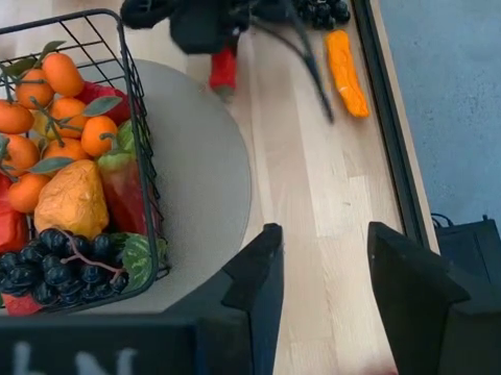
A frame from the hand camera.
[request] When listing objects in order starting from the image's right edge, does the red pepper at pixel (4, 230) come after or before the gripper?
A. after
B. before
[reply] A
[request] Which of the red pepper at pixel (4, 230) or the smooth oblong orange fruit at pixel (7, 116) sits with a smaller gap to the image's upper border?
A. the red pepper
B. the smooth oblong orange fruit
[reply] B
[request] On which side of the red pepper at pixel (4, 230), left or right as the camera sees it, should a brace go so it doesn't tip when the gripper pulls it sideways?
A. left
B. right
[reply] B
